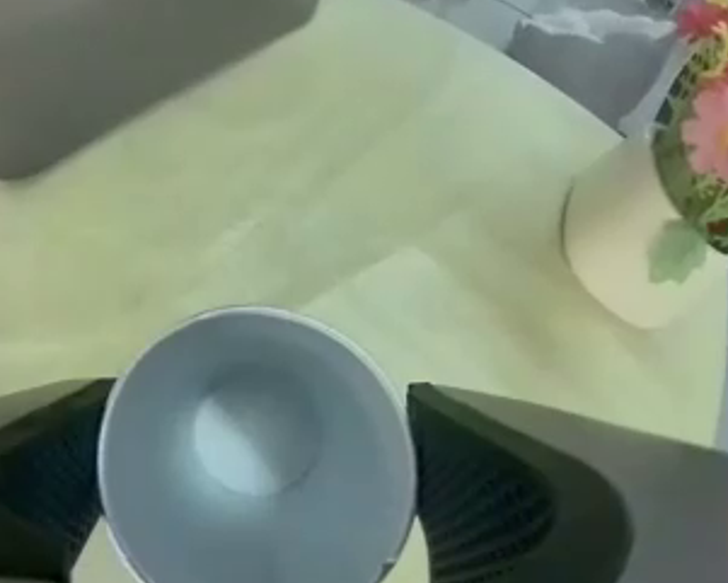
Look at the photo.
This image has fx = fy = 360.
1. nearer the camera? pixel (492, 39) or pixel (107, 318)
pixel (107, 318)
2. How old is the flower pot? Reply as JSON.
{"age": null, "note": "can't tell from the photo"}
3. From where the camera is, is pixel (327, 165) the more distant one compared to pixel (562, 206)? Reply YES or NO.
NO
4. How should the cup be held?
Gently by its sides, kept upright.
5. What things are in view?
A grey cup between two dark gripper fingers, a pale pot of flowers, a yellow-green table and a grey object at the top left.
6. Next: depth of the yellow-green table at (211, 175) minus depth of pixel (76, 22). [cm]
9.4cm
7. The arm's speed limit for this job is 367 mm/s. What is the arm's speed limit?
The arm's speed limit is 367 mm/s.
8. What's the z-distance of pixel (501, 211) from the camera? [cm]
26.4cm
